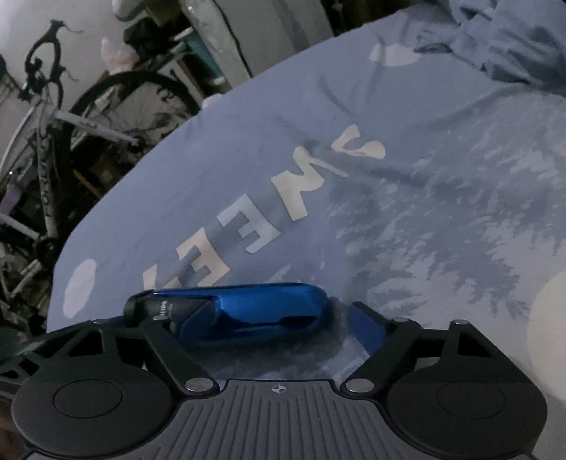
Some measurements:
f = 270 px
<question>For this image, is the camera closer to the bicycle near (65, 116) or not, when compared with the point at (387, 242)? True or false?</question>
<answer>False</answer>
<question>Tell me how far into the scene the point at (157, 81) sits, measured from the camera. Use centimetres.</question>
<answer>About 85.7 centimetres</answer>
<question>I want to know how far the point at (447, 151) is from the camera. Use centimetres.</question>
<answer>About 28.4 centimetres</answer>
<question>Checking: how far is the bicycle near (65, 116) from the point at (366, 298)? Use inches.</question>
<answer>About 40.1 inches</answer>
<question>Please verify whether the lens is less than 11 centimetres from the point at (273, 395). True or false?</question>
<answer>True</answer>
